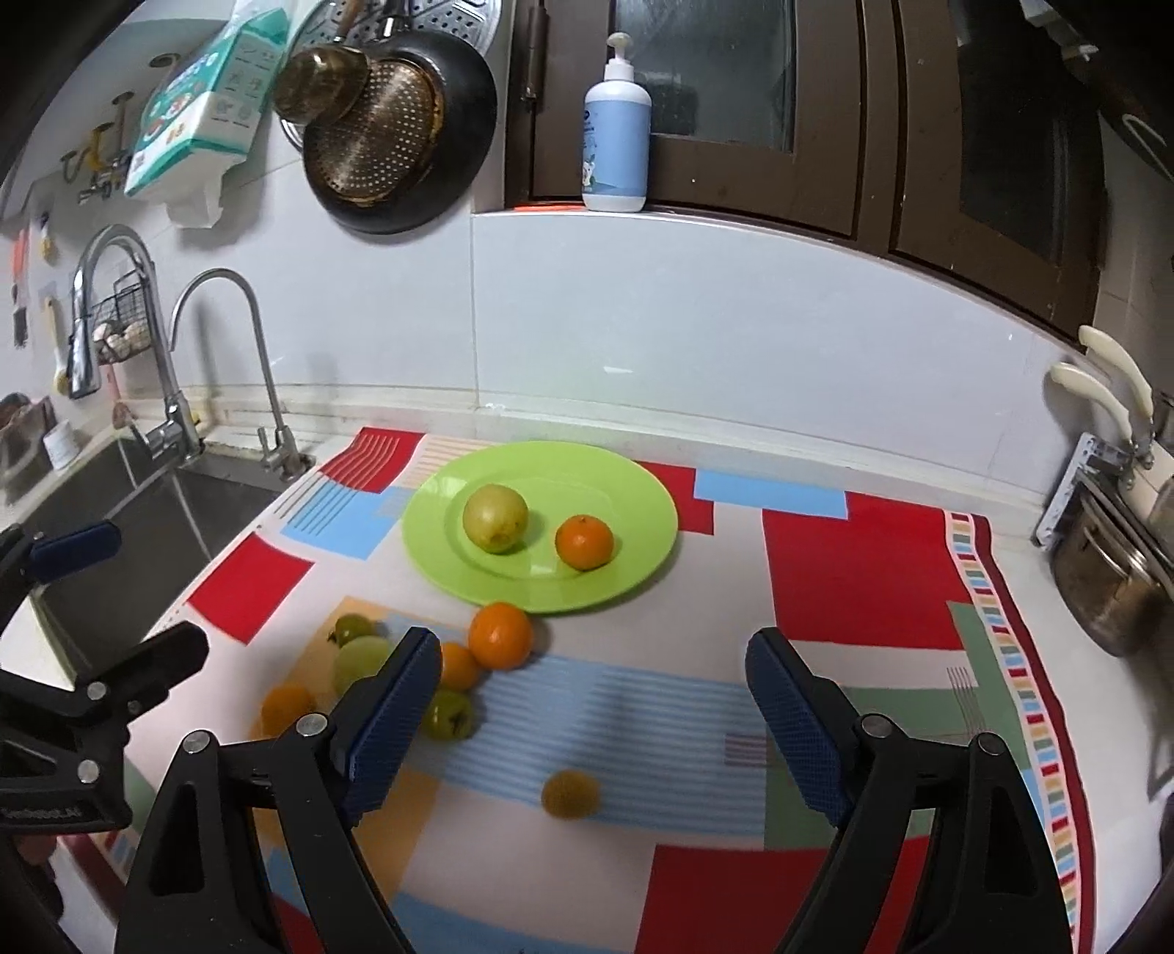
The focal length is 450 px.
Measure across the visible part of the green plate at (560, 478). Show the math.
Real span ≈ 21.7 cm
Edges: (402, 527), (676, 527)
Apparent span = 676 - 402 = 274 px
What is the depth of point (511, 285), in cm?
38.8
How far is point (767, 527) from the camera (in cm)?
38.4
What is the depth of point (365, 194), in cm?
31.1
